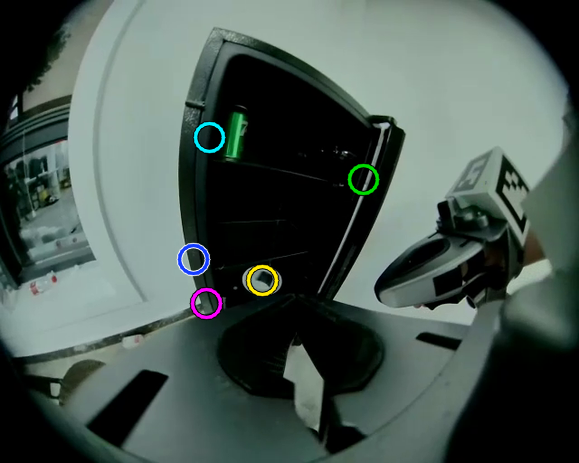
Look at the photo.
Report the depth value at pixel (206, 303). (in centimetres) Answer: Roughly 23.3 centimetres.
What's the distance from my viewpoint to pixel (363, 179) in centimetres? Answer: Roughly 29.6 centimetres.
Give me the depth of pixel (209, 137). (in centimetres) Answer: Roughly 12.3 centimetres.
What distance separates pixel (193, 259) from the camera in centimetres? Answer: Roughly 18.1 centimetres.
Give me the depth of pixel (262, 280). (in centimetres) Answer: Roughly 48.2 centimetres.
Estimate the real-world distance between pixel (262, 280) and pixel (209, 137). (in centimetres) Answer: Roughly 46.0 centimetres.
